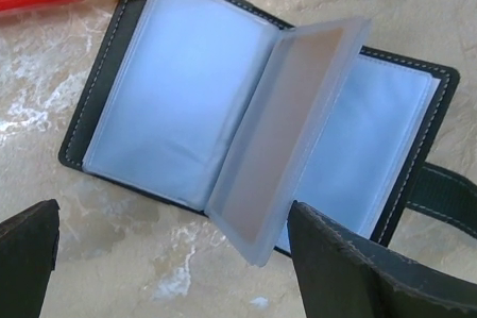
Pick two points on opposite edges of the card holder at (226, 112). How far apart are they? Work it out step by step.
Real size ~ 14.6 cm
Edge pixels: (100, 52), (411, 186)
Apparent size = sqrt((411 - 100)**2 + (186 - 52)**2) = 339 px
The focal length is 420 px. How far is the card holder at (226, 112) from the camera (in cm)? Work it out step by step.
Distance from the camera = focal length * real size / apparent size = 420 * 14.6 / 339 = 18.1 cm
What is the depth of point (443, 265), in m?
0.232
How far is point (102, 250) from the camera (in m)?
0.204
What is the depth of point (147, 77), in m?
0.186
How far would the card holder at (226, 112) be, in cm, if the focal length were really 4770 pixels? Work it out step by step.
Distance from the camera = focal length * real size / apparent size = 4770 * 14.6 / 339 = 205.4 cm
